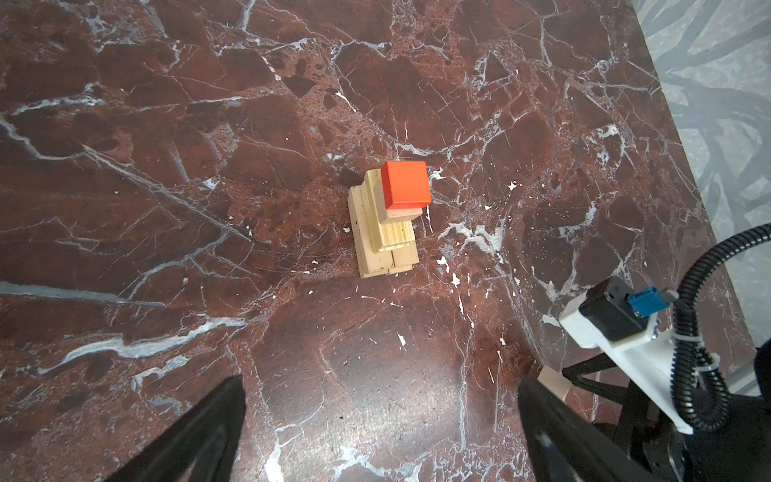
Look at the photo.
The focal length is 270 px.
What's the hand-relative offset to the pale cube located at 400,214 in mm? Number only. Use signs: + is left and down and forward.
-15, -14, 127
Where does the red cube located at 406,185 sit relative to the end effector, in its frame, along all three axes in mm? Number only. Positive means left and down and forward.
-18, -34, 125
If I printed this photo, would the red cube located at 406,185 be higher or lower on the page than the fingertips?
higher
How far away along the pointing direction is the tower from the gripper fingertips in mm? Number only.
134
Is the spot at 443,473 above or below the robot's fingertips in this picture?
below
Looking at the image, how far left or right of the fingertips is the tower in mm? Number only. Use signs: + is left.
-4
